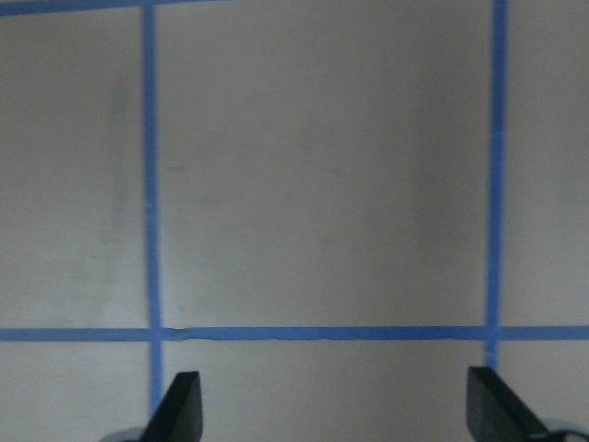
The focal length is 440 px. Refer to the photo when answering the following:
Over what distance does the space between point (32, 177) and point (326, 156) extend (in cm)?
21.4

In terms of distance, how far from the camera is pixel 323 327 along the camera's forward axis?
312mm

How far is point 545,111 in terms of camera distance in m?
0.290

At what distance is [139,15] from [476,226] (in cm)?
27.6

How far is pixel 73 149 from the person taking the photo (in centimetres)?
31.7

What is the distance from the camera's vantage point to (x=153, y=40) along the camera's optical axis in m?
0.307

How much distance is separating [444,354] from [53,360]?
28.7 centimetres

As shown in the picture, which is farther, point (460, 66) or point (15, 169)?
point (15, 169)

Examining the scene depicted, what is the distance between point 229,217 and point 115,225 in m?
0.084

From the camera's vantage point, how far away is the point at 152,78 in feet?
1.015

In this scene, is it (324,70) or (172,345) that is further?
(172,345)

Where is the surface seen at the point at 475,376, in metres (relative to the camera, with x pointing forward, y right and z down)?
(0.137, 0.057, 0.049)

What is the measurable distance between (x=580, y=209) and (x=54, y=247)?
1.221ft

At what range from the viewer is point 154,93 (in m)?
0.310

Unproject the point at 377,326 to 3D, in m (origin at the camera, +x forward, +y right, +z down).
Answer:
(0.309, 0.059, 0.075)

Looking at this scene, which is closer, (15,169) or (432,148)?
(432,148)

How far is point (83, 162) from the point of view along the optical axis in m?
0.317

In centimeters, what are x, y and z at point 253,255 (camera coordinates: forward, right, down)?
(31.2, -2.9, 2.5)

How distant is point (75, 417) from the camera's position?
33.1cm

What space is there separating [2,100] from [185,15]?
0.148 m

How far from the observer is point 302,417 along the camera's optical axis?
1.043 ft
